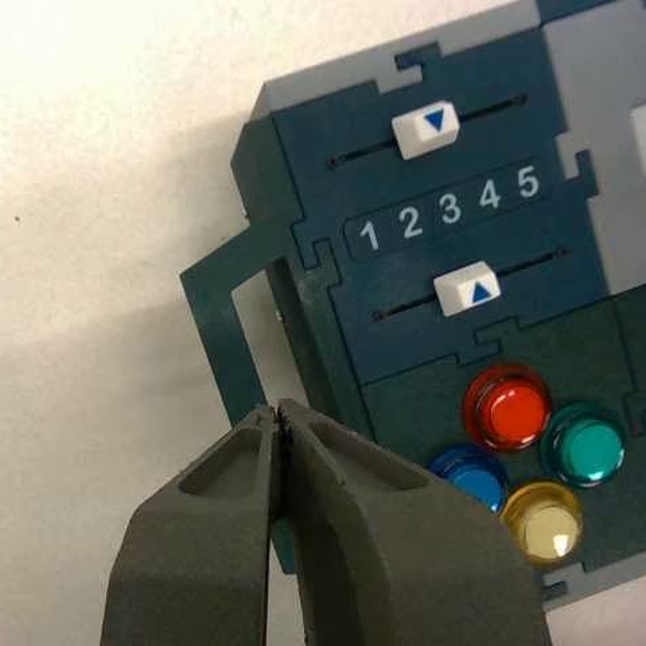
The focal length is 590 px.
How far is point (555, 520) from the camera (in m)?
0.212
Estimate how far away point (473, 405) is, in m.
0.211
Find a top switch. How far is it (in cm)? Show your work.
Location: (427, 127)
Endpoints: (397, 140), (456, 118)
Size in pixels = sqrt((456 - 397)^2 + (140 - 118)^2) = 63 px
Real size ≈ 1.9 cm
Depth = focal length * real size / size in pixels = 590 * 1.9 / 63 = 17.8 cm
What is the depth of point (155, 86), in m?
0.277
